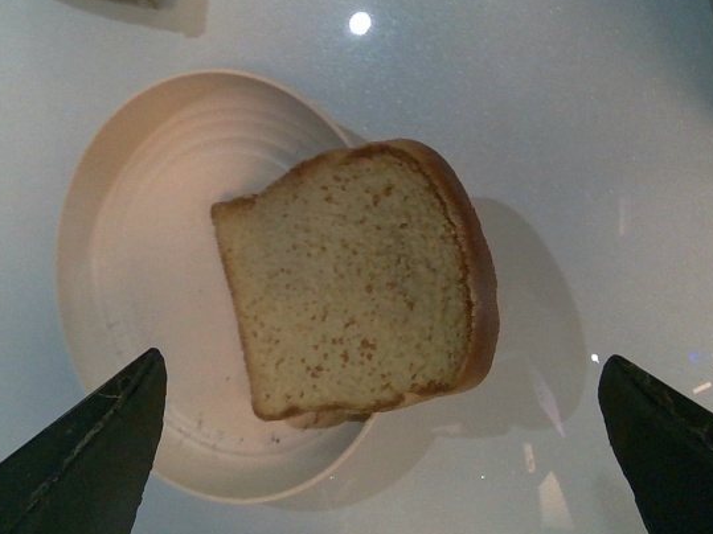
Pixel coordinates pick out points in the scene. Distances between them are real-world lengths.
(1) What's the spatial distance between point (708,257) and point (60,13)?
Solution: approx. 405 mm
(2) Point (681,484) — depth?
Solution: approx. 82 mm
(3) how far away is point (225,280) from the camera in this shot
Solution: approx. 296 mm
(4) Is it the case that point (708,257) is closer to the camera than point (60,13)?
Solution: yes
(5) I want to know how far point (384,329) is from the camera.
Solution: approx. 207 mm
